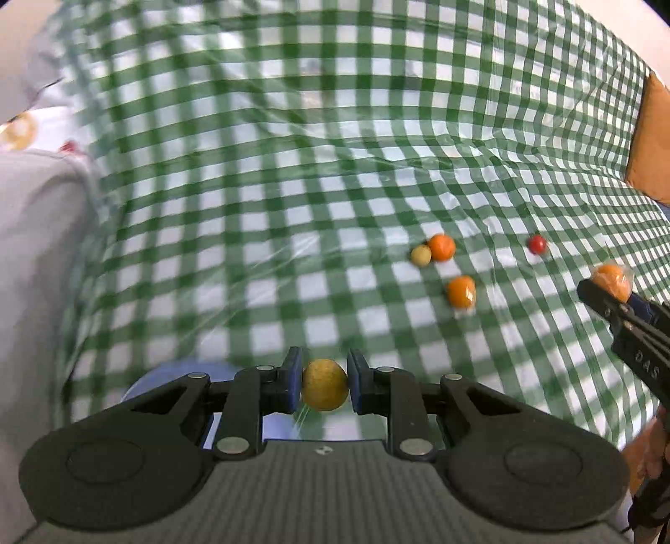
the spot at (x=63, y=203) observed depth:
295 mm
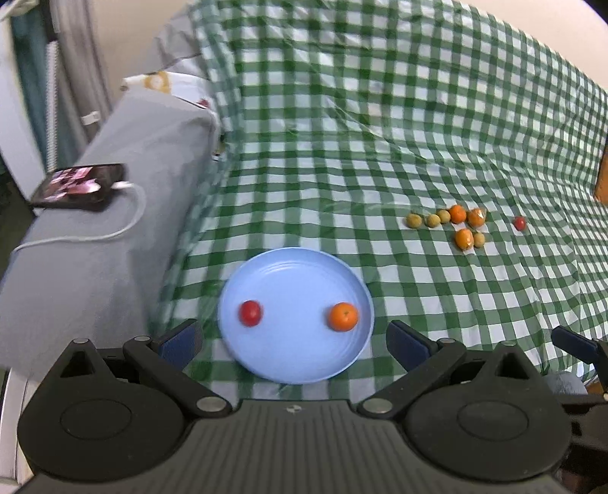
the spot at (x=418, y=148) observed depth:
613 mm
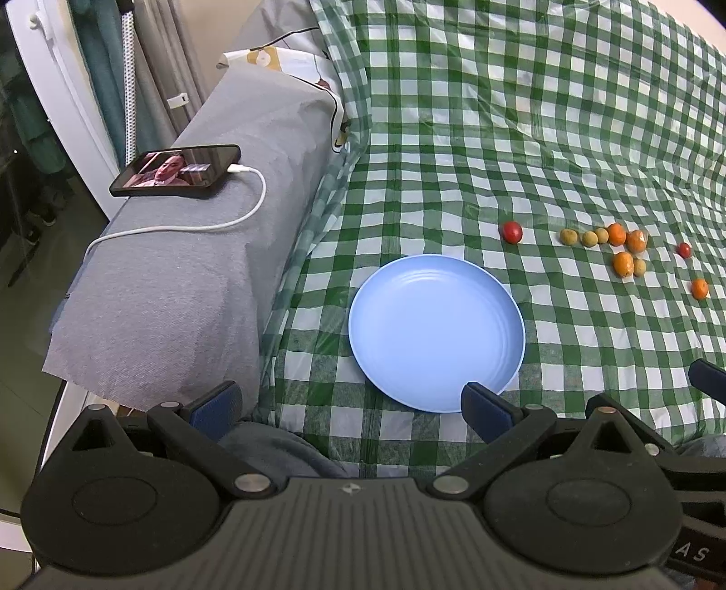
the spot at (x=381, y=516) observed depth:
51 mm
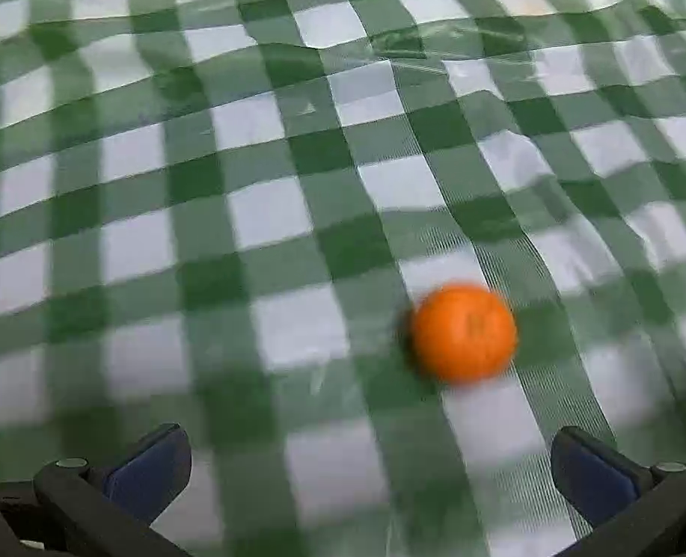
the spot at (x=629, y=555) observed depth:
61 mm
